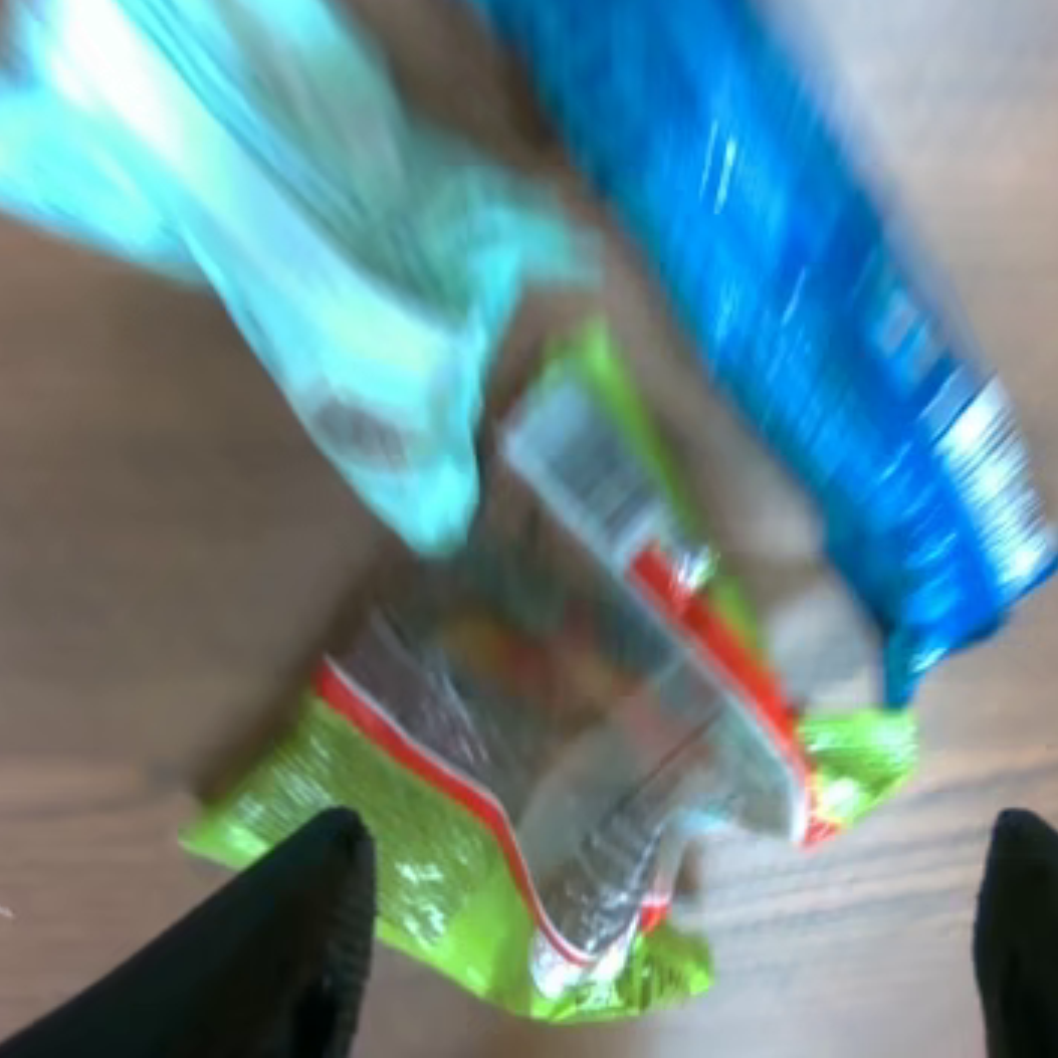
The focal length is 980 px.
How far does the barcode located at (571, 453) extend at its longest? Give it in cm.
4.0 centimetres.
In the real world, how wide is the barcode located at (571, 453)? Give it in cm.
2.1 centimetres.
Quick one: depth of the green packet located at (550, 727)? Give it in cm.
20.1 centimetres.
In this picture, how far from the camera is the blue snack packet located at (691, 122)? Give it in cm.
16.9 centimetres.
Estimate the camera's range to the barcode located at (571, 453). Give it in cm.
20.6 centimetres.
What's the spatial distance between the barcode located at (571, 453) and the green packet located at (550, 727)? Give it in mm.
57 millimetres.
